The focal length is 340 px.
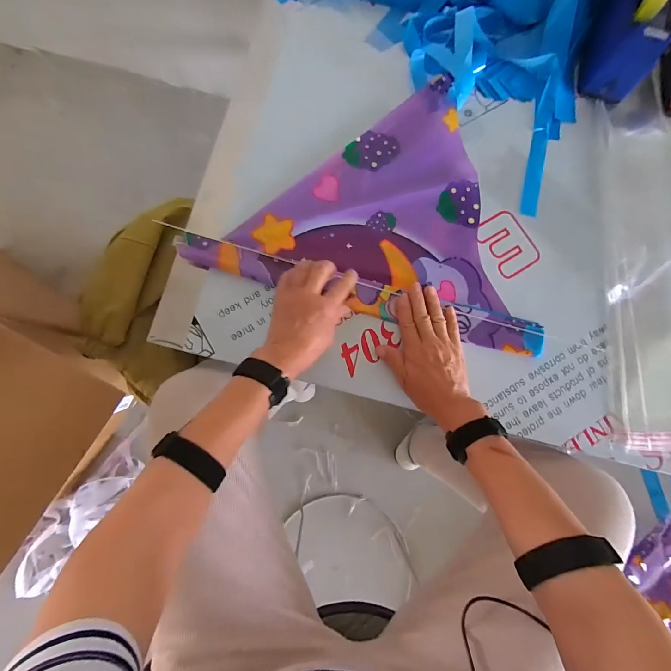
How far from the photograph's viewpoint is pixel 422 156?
20.11 inches

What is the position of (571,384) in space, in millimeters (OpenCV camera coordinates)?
(322, 67, 467)

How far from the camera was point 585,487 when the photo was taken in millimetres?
442

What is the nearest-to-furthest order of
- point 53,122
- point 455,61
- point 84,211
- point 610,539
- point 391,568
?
point 610,539, point 455,61, point 391,568, point 53,122, point 84,211

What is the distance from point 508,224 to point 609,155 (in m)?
0.198

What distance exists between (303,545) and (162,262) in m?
0.706

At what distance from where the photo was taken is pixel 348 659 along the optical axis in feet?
1.193

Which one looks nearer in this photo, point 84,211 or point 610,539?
point 610,539

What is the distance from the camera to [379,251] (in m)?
0.496

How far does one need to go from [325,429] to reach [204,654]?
1.806 feet

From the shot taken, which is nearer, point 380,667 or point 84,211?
point 380,667

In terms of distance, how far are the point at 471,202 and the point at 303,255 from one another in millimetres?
262

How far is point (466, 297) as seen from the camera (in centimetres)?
48.7

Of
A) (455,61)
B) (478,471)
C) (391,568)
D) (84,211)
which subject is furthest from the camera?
(84,211)

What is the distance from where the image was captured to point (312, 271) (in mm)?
429

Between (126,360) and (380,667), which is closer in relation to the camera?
(380,667)

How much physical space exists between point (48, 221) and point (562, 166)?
4.445ft

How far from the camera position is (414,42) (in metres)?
0.541

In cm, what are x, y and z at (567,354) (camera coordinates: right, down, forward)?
(32.2, 2.6, 47.6)

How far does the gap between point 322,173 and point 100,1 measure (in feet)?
5.356

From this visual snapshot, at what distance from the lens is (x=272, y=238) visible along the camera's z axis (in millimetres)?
493

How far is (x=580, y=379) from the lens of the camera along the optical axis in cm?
46.8

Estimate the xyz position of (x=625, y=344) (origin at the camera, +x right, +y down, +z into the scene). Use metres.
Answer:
(0.397, 0.013, 0.469)
